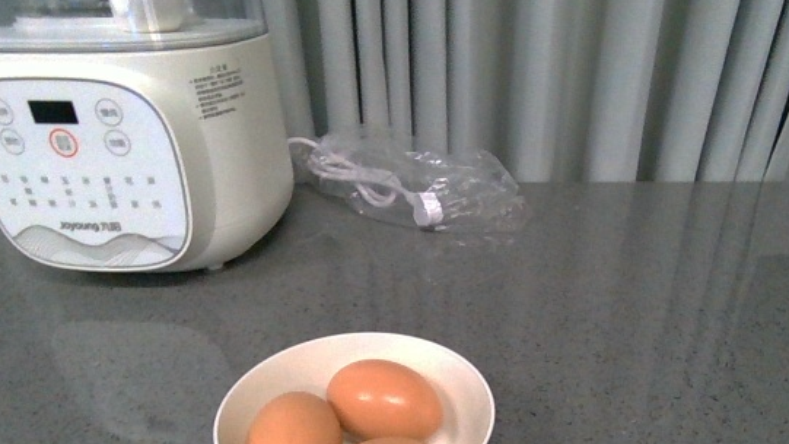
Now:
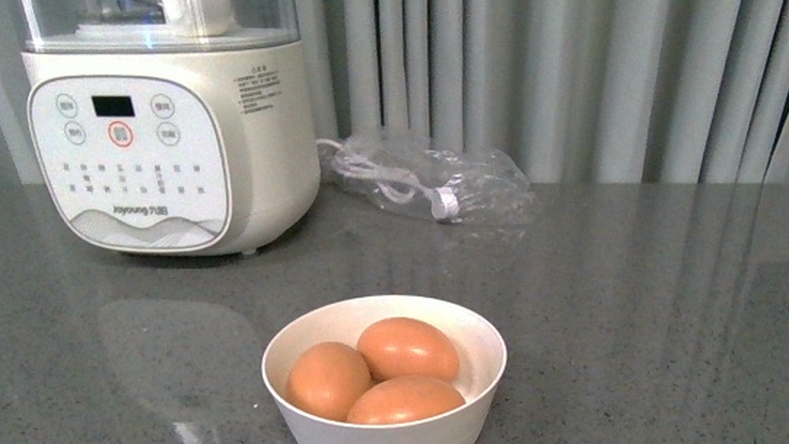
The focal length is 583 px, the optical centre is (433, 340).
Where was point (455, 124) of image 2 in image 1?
[439, 121]
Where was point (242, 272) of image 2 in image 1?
[207, 290]
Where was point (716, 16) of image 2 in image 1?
[716, 5]
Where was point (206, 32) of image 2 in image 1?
[157, 27]
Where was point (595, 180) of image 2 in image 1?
[588, 179]
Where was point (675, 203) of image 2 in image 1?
[672, 205]
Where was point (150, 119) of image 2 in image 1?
[96, 126]
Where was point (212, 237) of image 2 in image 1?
[172, 255]
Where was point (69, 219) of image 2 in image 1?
[12, 236]
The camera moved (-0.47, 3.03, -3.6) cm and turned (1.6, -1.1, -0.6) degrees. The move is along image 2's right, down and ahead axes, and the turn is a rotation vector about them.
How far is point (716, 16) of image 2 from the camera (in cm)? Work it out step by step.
In image 1: (716, 5)
Lens distortion: small
With the camera's turn undone = (716, 5) rotated by (-1.6, 1.1, 0.6) degrees = (729, 26)
Shift in x = 729 - 716 = 13 px
Pixels from centre = 729 - 433 = 296 px
Depth = (focal length × move right - pixels from centre × move ahead) / shift = (583 × (-0.47) - 296 × (-3.6)) / 13 = (-274.01 - (-1065.6)) / 13 = 791.59 / 13 = 60.9 cm
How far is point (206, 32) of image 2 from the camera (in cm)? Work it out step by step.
In image 1: (157, 27)
Lens distortion: small
With the camera's turn undone = (157, 27) rotated by (-1.6, 1.1, 0.6) degrees = (178, 48)
Shift in x = 178 - 206 = -28 px
Pixels from centre = 178 - 433 = -255 px
Depth = (focal length × move right - pixels from centre × move ahead) / shift = (583 × (-0.47) - (-255) × (-3.6)) / (-28) = (-274.01 - 918) / (-28) = -1192.01 / (-28) = 42.6 cm
